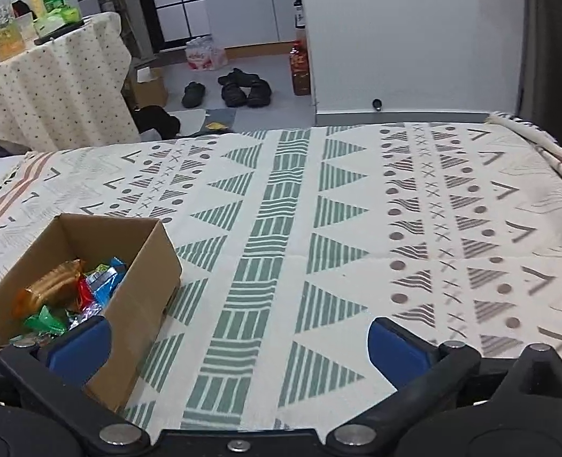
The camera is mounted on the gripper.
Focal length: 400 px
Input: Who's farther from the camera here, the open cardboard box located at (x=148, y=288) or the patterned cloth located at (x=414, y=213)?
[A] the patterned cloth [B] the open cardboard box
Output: A
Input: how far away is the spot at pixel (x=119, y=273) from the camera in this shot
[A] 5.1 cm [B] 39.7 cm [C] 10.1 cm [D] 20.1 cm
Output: B
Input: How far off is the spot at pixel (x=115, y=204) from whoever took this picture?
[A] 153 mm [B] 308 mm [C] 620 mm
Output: C
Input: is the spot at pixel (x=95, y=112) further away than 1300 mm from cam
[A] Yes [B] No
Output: B
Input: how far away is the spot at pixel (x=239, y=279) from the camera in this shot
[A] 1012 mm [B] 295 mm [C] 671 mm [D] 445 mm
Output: D
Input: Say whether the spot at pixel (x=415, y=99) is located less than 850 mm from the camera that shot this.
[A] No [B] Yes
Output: A
